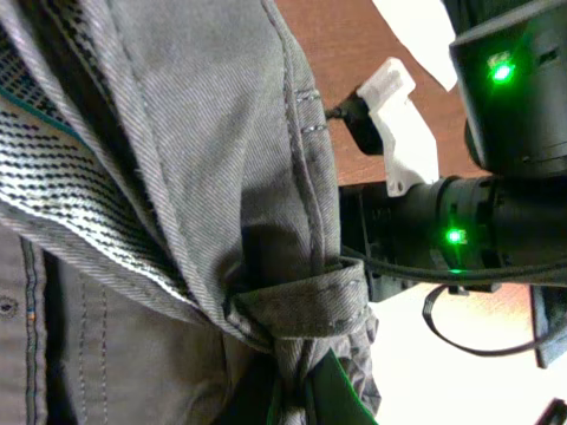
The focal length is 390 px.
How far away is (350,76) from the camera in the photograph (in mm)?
377

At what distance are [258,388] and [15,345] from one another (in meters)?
0.197

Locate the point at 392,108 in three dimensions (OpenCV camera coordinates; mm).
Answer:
(67, -64, 233)

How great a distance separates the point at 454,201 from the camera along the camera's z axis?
0.189 meters

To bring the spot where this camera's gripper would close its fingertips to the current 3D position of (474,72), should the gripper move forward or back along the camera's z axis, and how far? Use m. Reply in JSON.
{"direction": "forward", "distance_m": 0.050}

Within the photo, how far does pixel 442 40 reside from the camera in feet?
1.483

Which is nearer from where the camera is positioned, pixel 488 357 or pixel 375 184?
pixel 375 184

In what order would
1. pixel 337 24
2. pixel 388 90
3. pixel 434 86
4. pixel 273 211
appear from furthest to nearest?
pixel 434 86
pixel 337 24
pixel 388 90
pixel 273 211

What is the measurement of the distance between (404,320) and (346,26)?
30.0 cm

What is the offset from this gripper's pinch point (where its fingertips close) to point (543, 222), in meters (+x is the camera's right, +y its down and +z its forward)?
(0.106, -0.030, 0.060)

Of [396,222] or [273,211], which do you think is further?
[396,222]

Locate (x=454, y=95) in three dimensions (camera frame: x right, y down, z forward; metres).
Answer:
(0.208, -0.143, 0.456)

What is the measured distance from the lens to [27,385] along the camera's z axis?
0.204m

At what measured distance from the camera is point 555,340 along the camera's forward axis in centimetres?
50.2

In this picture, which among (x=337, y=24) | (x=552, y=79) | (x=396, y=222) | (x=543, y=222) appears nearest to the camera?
(x=552, y=79)

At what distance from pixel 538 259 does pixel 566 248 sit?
0.50 inches

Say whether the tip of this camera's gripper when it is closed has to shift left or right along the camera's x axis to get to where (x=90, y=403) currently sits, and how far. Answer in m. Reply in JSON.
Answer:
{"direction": "left", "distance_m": 0.111}

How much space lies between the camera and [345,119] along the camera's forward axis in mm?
247

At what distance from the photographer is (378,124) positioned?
23.0 cm

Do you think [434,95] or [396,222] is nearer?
[396,222]

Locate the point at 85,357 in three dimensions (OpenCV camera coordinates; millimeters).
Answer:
(-111, 81, 218)

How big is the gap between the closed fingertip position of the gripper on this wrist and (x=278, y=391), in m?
0.028

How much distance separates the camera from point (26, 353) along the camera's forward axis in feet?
0.671

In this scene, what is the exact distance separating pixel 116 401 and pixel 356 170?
0.266 meters

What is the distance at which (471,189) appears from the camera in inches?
7.31

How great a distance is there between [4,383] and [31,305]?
0.131 ft

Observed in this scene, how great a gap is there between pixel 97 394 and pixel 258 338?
0.597 ft
